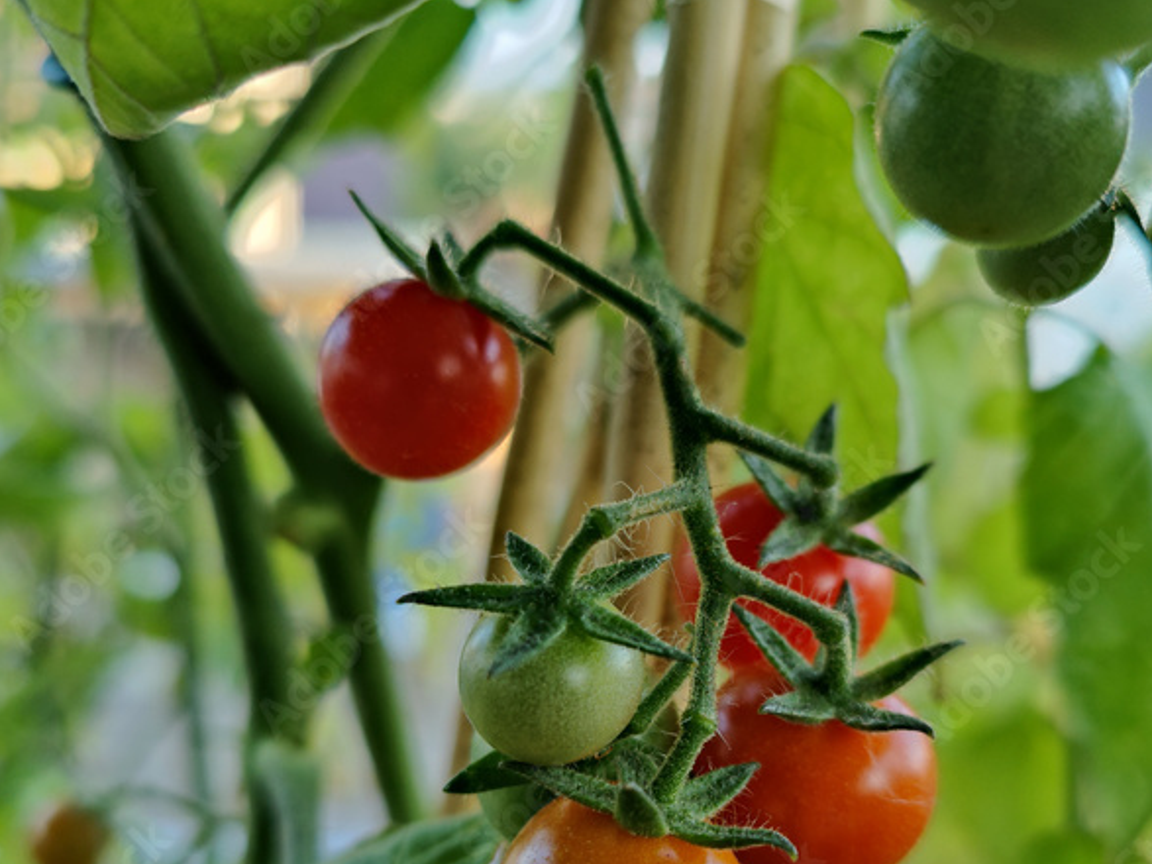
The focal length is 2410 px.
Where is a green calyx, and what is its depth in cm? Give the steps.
Position in the image: (838, 682)
Edges: (746, 631), (929, 725)
Apparent span = √((929 − 746)² + (725 − 631)²) = 206 px
Actual span ≈ 2.1 cm
Distance = focal length × actual span / apparent span = 2410 × 2.1 / 206 = 24.6 cm
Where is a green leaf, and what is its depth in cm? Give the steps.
Position in the image: (1149, 572)
Edges: (1133, 360), (1133, 835)
Apparent span = 835 − 360 = 475 px
Actual span ≈ 6.9 cm
Distance = focal length × actual span / apparent span = 2410 × 6.9 / 475 = 35.0 cm
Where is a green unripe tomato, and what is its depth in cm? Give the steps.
Position in the image: (997, 140)
Edges: (874, 122), (1119, 160)
Apparent span = √((1119 − 874)² + (160 − 122)²) = 248 px
Actual span ≈ 2.2 cm
Distance = focal length × actual span / apparent span = 2410 × 2.2 / 248 = 21.4 cm
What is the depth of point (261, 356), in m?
0.317
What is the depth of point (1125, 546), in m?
0.351
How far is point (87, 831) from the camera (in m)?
0.485
